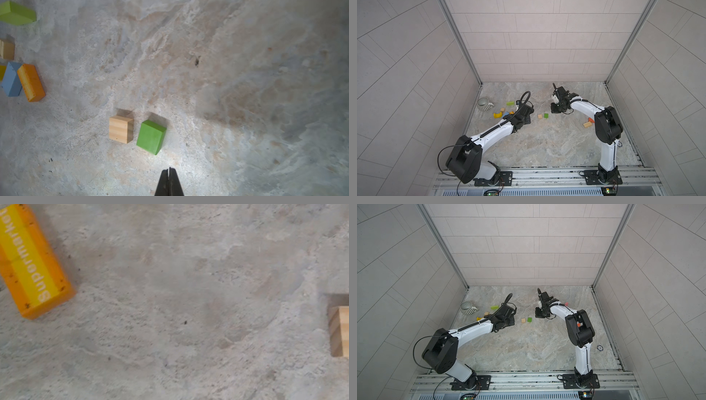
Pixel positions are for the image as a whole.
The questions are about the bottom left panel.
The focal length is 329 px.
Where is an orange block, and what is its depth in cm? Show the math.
Pixel: (23, 258)
Endpoints: (1, 209), (51, 309)
Span in pixels = sqrt((51 - 1)**2 + (309 - 209)**2) = 112 px
True span ~ 6.1 cm
Depth = focal length * true span / span in pixels = 329 * 6.1 / 112 = 17.9 cm
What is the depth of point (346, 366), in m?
0.214
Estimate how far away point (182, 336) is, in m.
0.204
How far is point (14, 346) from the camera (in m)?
0.190
